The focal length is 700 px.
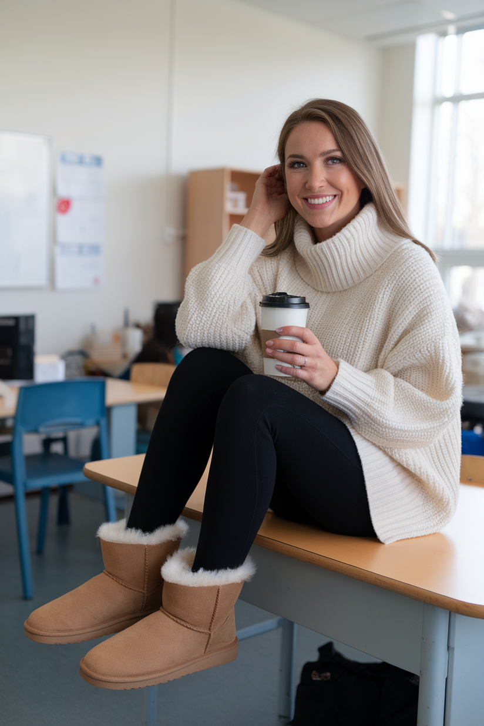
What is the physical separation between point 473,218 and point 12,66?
3.96 metres

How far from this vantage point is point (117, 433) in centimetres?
299

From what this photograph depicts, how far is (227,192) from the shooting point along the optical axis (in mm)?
4578

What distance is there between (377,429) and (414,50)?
5.61 meters

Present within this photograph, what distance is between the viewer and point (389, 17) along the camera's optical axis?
5195 mm

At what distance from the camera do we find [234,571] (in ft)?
3.53

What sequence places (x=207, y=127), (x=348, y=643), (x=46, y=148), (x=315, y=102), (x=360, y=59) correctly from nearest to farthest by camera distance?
1. (x=348, y=643)
2. (x=315, y=102)
3. (x=46, y=148)
4. (x=207, y=127)
5. (x=360, y=59)

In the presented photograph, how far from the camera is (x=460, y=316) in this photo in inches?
228

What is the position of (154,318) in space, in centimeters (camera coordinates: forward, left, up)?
(411, 52, 27)

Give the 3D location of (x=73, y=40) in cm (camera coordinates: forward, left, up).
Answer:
(411, 99, 190)

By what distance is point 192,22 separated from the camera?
4.70 m

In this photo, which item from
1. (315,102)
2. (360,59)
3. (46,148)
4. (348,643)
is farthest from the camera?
(360,59)

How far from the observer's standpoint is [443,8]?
197 inches

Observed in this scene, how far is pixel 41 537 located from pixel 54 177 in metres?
2.22

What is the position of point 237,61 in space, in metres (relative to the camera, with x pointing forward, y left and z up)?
(5.02, 0.04, 2.18)

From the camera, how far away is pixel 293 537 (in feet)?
3.81

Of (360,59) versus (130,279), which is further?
(360,59)

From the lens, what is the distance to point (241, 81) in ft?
16.6

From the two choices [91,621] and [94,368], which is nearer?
[91,621]

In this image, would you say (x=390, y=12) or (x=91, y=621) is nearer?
(x=91, y=621)

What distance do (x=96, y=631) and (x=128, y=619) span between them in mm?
60

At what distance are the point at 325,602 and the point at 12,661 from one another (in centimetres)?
131

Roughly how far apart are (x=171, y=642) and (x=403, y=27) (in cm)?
553
